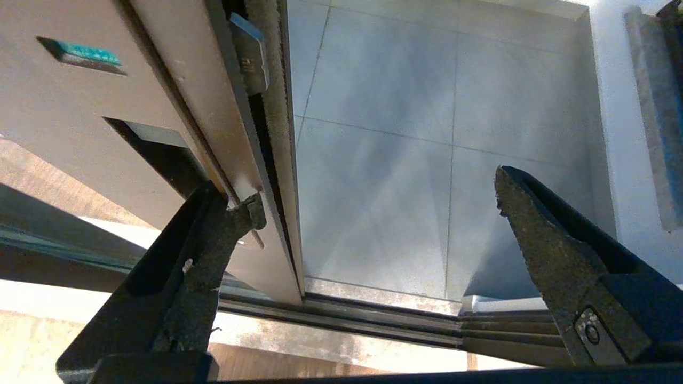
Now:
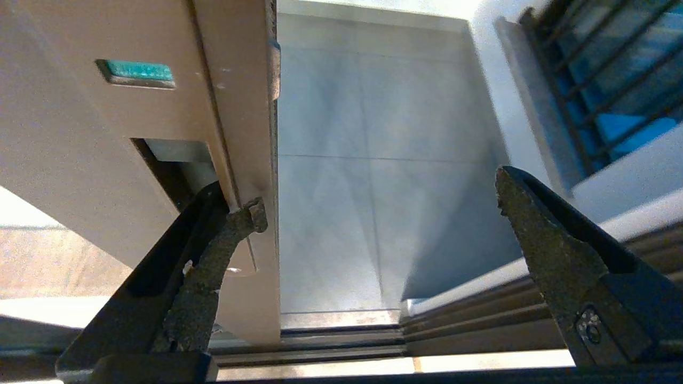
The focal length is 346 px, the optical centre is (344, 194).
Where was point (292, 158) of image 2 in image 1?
[377, 134]
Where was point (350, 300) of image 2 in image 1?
[414, 283]
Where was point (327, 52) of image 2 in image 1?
[426, 28]
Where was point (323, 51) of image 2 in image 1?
[422, 27]
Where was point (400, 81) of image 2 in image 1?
[499, 68]
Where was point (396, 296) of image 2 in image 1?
[460, 289]
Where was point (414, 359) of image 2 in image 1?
[469, 354]
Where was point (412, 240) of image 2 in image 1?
[485, 237]
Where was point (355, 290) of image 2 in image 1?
[419, 276]
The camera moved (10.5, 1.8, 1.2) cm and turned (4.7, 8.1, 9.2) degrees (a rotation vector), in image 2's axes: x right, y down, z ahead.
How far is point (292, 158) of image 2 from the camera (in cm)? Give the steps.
Match in image 1: (377, 134)
Lens distortion: small
Corrected for the turn = (377, 134) rotated by (-4.7, -8.1, -9.2) degrees = (320, 162)
Disparity in x = 320 − 292 = 28 px
Pixels from centre = 320 − 344 = -24 px
Depth = (focal length × move right − pixels from centre × move ahead) ÷ disparity = (346 × 10.5 − (-24) × 1.2) ÷ 28 = (3633 − (-28.8)) ÷ 28 = 3661.8 ÷ 28 = 130.8 cm
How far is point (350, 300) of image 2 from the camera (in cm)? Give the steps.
Match in image 1: (414, 283)
Lens distortion: small
Corrected for the turn = (414, 283) rotated by (-4.7, -8.1, -9.2) degrees = (381, 303)
Disparity in x = 381 − 350 = 31 px
Pixels from centre = 381 − 344 = 37 px
Depth = (focal length × move right − pixels from centre × move ahead) ÷ disparity = (346 × 10.5 − 37 × 1.2) ÷ 31 = (3633 − 44.4) ÷ 31 = 3588.6 ÷ 31 = 115.8 cm
